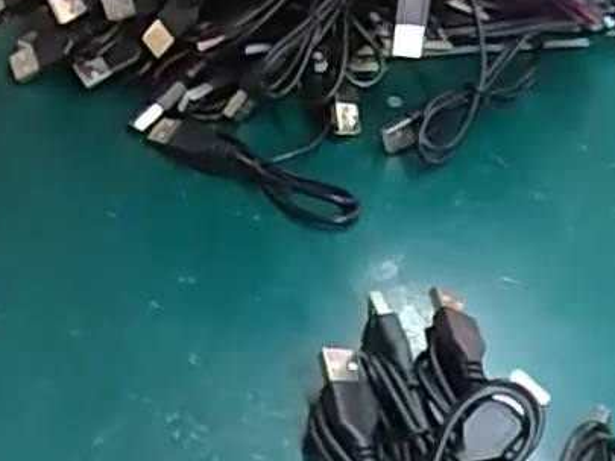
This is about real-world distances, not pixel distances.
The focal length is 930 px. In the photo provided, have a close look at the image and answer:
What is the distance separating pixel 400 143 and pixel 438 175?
0.070ft

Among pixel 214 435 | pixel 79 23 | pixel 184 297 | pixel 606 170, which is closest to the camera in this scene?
pixel 214 435

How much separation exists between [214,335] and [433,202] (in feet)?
0.333

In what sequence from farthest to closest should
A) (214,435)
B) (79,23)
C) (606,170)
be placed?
(79,23) → (606,170) → (214,435)

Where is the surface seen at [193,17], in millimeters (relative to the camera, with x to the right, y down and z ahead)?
(-47, -87, 379)

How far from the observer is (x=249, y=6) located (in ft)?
1.205

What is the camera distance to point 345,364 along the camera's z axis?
28.6cm

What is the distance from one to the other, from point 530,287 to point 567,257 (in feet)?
0.068

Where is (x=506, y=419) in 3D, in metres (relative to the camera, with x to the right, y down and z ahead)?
(0.056, 0.053, 0.260)

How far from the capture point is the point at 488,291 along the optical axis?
0.322 metres

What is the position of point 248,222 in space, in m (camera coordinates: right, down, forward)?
(-0.022, -0.003, 0.348)

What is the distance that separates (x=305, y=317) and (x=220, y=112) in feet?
0.359

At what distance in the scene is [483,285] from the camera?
32.4 centimetres

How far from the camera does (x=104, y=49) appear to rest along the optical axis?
15.75 inches

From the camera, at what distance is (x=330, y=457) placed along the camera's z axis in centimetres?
26.8

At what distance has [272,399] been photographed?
29.1cm

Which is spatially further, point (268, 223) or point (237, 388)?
point (268, 223)

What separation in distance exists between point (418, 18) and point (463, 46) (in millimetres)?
64

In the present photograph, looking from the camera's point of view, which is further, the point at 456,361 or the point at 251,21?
the point at 251,21

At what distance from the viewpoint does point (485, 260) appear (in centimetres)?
33.4

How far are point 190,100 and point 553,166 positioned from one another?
0.149 metres

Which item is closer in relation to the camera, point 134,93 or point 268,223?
point 268,223

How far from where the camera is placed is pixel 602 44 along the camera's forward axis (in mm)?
427
